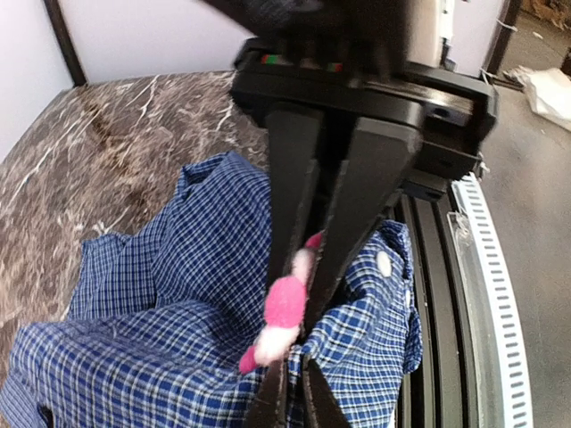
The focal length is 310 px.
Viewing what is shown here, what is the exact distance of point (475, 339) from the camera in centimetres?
24.1

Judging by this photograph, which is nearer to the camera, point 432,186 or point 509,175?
point 432,186

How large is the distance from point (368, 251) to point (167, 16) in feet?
2.15

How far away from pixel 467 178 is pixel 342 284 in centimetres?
35.6

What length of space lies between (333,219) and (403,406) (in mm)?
228

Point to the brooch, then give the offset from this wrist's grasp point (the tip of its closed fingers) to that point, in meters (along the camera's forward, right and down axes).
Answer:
[284,308], offset (0.007, -0.001, -0.022)

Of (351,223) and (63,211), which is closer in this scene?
(351,223)

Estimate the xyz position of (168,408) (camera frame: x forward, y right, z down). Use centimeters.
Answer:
(8.3, -3.8, 6.6)

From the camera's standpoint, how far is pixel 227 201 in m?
0.23

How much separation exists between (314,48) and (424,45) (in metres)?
0.04

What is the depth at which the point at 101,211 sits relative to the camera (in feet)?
1.17

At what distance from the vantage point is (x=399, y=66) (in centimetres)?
9.0

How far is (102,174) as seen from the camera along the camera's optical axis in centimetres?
40.0

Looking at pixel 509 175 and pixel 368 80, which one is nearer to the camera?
pixel 368 80

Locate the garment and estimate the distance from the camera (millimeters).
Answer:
(178,267), 226 millimeters

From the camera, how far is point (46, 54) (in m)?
0.52

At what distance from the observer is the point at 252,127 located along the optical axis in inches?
17.55

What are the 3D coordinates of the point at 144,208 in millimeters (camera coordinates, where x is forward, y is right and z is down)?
(359, -170, -6)

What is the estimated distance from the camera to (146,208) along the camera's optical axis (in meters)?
0.36
